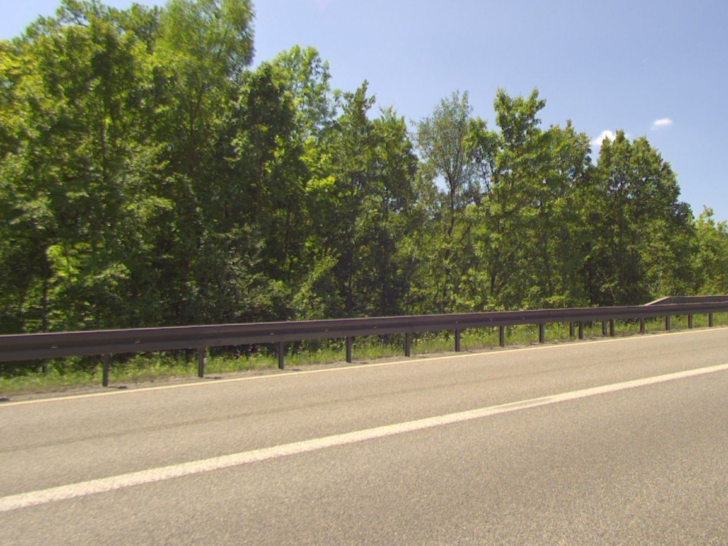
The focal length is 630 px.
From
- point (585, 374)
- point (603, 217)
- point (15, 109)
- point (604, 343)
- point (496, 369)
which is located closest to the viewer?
point (585, 374)

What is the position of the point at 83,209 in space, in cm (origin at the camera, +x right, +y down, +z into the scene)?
(-619, -137, 1475)

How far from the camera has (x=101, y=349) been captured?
8.78 meters

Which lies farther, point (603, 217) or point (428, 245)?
point (603, 217)

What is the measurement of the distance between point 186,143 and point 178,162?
6.20ft

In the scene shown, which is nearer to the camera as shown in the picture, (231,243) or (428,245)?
(231,243)

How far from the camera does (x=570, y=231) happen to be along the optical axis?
1256 inches

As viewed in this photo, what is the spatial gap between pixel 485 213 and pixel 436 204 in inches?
234

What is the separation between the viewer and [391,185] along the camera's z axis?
24274 millimetres

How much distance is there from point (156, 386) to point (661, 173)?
25.6 meters

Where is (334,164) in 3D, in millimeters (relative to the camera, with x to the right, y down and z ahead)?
(-1207, -4542, 27594)

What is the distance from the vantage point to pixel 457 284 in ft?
79.5

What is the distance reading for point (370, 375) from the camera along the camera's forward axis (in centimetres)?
934

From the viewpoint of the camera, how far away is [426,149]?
927 inches

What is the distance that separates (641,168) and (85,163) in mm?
22614

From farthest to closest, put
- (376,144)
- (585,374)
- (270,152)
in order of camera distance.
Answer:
(376,144) > (270,152) > (585,374)

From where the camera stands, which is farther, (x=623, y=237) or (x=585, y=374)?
(x=623, y=237)

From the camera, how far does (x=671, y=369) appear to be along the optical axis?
946cm

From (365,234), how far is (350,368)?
16980mm

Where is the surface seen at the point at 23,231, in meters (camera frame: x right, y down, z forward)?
(-8.13, -0.98, 16.12)

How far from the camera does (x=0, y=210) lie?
16.1 m

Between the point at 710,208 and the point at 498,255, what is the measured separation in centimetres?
1820

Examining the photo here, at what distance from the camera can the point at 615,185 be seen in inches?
1140
